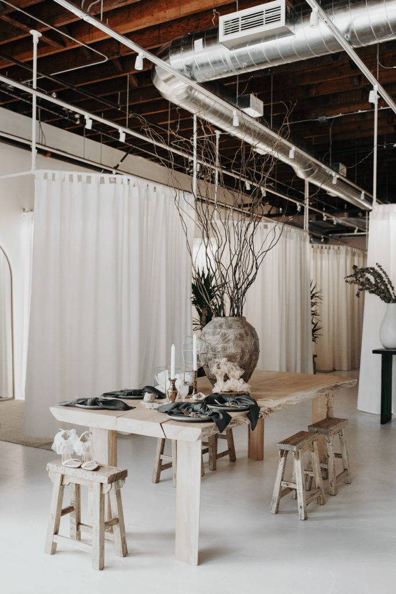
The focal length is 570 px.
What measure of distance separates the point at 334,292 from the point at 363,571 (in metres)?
8.86

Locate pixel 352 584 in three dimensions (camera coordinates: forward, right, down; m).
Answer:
(2.60, 0.71, 1.32)

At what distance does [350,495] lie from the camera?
151 inches

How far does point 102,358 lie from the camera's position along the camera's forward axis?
5234 millimetres

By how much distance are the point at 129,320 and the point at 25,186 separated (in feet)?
9.74

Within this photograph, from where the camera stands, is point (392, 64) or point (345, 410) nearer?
point (392, 64)

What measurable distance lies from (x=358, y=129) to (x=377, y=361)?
3.24 m

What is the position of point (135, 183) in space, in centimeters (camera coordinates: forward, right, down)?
(546, -61, -110)

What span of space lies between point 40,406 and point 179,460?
264 cm

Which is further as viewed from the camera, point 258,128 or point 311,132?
point 311,132

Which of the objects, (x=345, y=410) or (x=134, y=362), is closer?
(x=134, y=362)

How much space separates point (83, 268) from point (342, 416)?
336 centimetres

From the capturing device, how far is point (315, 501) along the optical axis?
3.72 meters

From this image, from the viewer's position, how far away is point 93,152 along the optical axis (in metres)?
8.09

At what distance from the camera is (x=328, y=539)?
311 centimetres

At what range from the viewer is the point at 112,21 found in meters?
4.95

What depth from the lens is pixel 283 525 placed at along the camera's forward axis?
10.8 feet

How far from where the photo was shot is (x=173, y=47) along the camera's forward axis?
15.2 ft

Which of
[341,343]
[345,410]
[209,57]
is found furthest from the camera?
[341,343]

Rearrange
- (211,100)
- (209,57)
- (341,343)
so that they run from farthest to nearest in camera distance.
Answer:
(341,343)
(211,100)
(209,57)

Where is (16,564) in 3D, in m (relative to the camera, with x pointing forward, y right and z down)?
(2.76, -0.88, 1.30)

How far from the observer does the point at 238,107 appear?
5434mm

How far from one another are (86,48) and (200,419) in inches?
171
